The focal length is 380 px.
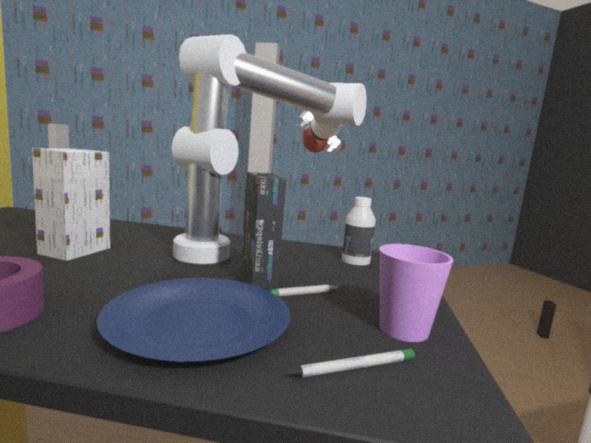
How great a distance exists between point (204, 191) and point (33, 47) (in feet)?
7.646

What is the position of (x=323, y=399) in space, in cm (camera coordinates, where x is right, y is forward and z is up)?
(2.4, 31.9, -15.1)

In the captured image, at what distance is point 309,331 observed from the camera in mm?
434

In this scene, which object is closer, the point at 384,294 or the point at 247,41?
the point at 384,294

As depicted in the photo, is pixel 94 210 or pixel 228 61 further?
pixel 94 210

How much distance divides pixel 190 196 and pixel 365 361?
0.402 metres

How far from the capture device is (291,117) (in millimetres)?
2854

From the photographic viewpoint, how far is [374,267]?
700 millimetres

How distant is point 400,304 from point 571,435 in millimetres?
1639

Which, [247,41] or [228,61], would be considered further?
[247,41]

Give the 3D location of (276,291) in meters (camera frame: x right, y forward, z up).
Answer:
(-0.026, 0.521, -0.097)

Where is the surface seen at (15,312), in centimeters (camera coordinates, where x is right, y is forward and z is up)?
(-28.8, 38.7, -9.4)

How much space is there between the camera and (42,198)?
59.0 cm

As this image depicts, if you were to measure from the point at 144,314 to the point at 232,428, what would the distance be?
191 millimetres

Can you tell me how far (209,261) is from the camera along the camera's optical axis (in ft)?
2.070

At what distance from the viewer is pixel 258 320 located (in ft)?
1.430

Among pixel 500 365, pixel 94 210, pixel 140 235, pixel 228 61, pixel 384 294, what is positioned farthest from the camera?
pixel 500 365

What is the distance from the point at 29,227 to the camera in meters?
0.773

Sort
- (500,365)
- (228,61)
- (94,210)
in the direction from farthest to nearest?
(500,365), (94,210), (228,61)

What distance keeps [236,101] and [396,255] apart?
2.450 m

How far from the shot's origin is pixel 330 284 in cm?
59.2

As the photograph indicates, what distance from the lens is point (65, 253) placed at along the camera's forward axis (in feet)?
1.947

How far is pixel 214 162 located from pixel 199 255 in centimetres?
15.4
